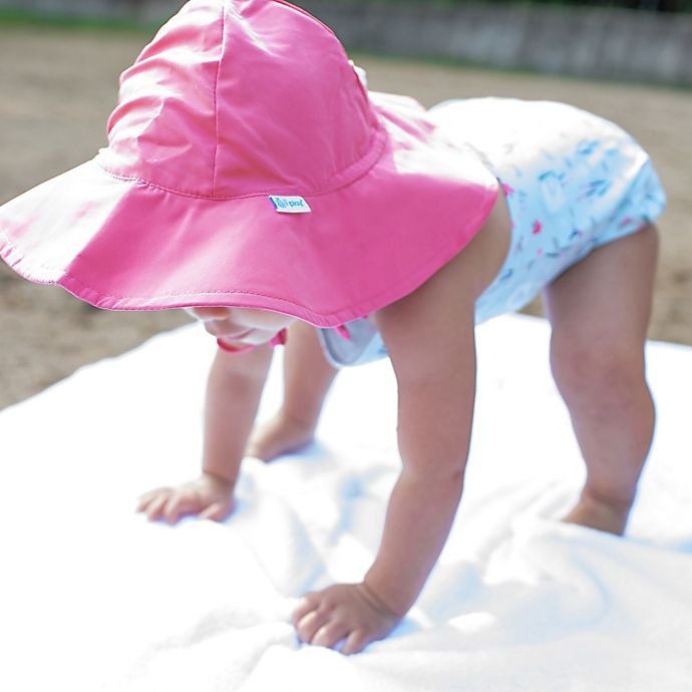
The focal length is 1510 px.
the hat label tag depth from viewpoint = 0.961 m
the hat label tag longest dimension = 0.027 m
